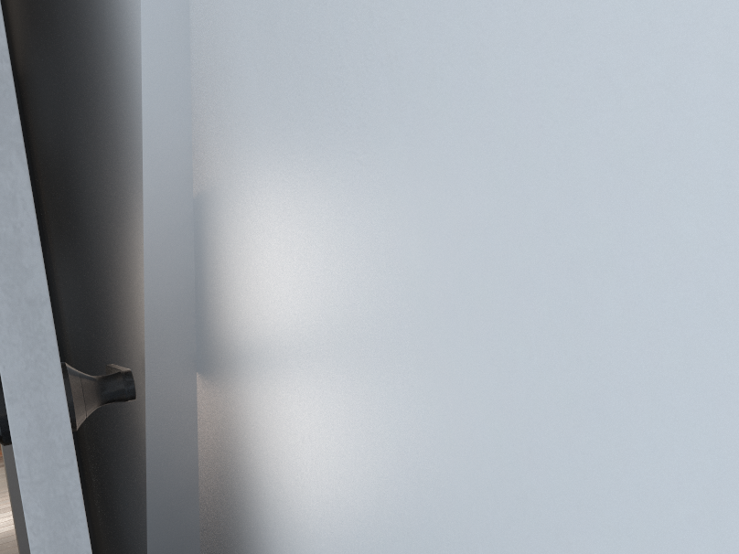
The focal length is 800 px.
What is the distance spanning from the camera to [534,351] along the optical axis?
29 centimetres

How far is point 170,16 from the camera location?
0.71 metres

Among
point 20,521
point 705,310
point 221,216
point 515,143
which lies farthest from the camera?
point 20,521

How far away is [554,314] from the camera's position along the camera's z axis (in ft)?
0.91

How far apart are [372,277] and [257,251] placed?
22 cm

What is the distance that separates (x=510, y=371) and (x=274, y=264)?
305 millimetres

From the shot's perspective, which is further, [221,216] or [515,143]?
[221,216]

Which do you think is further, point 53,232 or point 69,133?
point 53,232

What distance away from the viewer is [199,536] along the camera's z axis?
3.51ft

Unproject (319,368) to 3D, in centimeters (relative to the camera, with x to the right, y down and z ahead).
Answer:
(-3, 6, 53)

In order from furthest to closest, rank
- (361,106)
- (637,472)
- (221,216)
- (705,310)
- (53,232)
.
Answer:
(53,232), (221,216), (361,106), (637,472), (705,310)

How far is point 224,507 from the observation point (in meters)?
0.89

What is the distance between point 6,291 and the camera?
2.12 ft

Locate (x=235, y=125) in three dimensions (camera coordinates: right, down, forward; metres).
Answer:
(-0.10, -0.11, 0.63)

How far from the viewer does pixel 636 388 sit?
0.24m

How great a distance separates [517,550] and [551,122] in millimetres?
174

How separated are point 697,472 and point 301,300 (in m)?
0.35

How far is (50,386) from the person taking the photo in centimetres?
65

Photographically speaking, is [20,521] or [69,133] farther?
[20,521]

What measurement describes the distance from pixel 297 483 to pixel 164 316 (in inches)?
12.4

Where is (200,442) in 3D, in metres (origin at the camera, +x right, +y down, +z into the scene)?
(-0.19, 0.19, 0.96)

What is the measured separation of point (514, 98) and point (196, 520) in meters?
0.89

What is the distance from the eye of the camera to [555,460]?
289 mm
